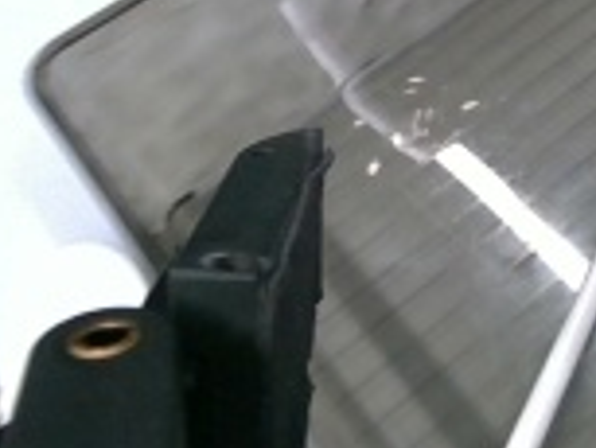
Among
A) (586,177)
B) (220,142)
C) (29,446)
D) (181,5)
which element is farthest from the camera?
(220,142)

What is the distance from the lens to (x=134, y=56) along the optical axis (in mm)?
211

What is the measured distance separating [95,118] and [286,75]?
6.0cm

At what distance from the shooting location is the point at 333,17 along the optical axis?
9.49 inches

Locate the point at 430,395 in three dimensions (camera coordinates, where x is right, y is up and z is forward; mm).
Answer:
(34, -43, 215)

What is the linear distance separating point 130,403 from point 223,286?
0.01 metres

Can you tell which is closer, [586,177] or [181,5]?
[181,5]

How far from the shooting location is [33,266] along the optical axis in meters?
0.27

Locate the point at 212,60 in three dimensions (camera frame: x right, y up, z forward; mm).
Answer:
(-23, 44, 228)

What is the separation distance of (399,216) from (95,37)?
9.6cm

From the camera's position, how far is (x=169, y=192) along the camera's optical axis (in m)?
0.26

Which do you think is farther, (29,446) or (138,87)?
(138,87)

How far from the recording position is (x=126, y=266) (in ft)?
0.78

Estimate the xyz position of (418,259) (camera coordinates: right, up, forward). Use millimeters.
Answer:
(34, -9, 234)

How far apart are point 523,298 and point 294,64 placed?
93 mm

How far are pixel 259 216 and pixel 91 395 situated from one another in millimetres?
24

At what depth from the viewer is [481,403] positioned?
21.0cm

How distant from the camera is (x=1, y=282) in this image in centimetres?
26.8

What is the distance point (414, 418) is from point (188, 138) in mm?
99

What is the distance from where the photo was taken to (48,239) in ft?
0.89

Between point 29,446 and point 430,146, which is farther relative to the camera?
point 430,146

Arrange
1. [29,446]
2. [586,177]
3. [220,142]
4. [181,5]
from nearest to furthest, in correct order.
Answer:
[29,446] → [181,5] → [586,177] → [220,142]

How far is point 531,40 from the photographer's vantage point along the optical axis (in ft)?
0.84
